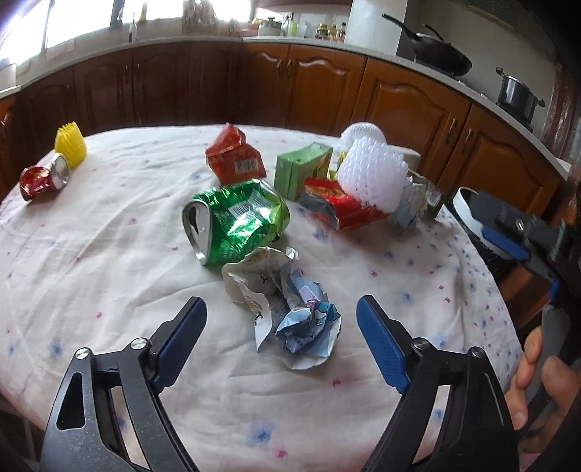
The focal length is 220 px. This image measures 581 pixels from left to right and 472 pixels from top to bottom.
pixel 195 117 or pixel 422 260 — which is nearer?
pixel 422 260

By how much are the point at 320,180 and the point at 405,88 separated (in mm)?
755

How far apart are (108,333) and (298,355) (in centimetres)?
13.2

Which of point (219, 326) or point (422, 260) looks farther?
point (422, 260)

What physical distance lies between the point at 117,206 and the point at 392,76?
0.93 m

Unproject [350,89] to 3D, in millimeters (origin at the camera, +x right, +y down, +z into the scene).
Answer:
(300, -634, 762)

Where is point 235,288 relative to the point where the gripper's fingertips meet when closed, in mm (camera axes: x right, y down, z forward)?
(-28, -3, 9)

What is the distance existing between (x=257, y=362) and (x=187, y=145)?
0.32 meters

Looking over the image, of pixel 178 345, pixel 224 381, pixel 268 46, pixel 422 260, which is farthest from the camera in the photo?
pixel 268 46

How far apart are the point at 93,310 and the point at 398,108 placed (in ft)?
3.20

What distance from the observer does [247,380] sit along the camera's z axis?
115 millimetres

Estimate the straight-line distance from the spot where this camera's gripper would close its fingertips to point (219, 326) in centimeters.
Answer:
4.7

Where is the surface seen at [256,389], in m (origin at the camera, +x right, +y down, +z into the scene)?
(-0.014, 0.090, 0.112)

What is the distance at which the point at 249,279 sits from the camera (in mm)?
131

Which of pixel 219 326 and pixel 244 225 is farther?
pixel 244 225

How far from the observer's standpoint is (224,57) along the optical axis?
1.04m

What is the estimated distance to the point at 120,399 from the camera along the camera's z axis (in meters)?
0.09

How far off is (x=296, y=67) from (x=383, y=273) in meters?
1.13

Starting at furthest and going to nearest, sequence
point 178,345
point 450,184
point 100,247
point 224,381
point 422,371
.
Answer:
point 450,184 > point 100,247 > point 224,381 > point 178,345 > point 422,371

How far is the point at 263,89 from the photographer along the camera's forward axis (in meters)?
1.10

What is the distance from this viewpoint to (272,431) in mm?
94

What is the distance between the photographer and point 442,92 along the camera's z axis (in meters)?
0.49

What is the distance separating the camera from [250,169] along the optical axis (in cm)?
25.7

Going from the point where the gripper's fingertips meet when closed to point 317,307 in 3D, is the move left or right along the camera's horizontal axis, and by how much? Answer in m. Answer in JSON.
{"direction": "right", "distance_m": 0.023}

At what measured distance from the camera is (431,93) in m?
0.53

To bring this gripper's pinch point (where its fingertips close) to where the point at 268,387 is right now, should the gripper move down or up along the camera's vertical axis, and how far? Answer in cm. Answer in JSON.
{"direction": "down", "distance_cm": 5.5}

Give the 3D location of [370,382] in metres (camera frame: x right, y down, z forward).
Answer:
(0.062, 0.097, 0.120)
